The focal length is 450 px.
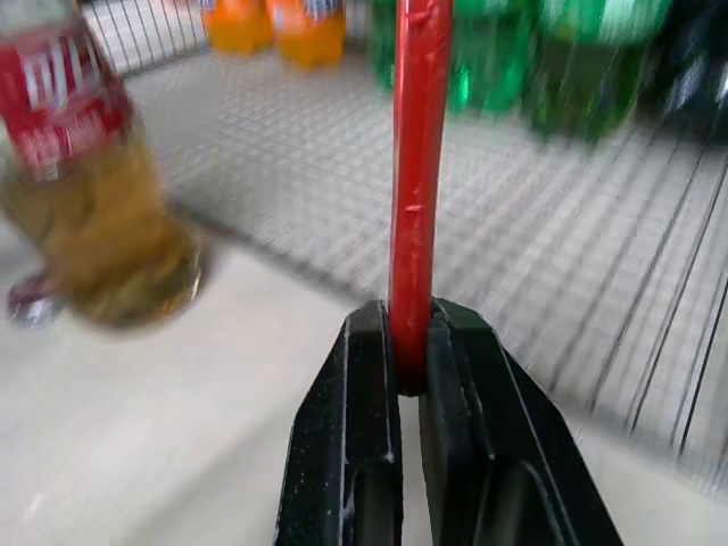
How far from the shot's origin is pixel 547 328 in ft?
0.552

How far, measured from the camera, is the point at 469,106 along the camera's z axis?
0.948 ft

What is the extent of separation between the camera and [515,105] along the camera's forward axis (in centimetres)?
27.9

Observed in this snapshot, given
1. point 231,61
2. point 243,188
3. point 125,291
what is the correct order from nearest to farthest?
point 125,291 → point 243,188 → point 231,61

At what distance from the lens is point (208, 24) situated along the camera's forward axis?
396mm

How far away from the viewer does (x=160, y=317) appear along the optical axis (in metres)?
0.185

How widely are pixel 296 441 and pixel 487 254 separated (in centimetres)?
15.7

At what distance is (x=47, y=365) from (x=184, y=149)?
0.169 metres

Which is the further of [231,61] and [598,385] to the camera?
[231,61]

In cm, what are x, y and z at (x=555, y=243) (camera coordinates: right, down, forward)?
(9.0, -1.2, 20.3)

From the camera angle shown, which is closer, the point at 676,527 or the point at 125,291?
the point at 676,527

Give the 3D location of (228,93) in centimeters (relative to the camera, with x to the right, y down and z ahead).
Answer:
(-10.7, -14.4, 36.2)

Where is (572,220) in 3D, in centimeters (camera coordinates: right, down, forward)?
(10.3, -2.4, 21.5)

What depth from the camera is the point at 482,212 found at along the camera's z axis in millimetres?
224

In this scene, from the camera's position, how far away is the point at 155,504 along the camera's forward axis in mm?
132

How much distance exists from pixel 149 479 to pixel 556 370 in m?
0.139

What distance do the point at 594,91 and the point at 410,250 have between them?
21.0 cm

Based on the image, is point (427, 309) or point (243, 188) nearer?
point (427, 309)

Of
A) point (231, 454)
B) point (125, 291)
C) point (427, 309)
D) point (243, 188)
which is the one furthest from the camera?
point (243, 188)

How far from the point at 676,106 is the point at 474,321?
221mm

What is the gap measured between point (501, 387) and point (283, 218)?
0.182 m

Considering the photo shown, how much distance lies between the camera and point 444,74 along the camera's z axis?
6.9 centimetres

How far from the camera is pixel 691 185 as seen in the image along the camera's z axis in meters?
0.227
